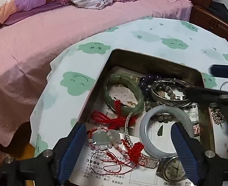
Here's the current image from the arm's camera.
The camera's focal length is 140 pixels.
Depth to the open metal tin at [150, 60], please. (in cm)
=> 21.9 centimeters
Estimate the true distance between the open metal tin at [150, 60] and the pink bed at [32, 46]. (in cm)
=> 56.2 centimeters
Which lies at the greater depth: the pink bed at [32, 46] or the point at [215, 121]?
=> the pink bed at [32, 46]
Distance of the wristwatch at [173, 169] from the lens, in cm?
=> 13.8 centimeters
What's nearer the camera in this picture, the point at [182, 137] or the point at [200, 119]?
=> the point at [182, 137]
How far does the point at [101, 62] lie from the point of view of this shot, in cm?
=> 25.6 centimeters
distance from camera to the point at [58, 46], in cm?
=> 57.2 centimeters
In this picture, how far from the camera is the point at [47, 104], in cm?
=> 20.0 centimeters
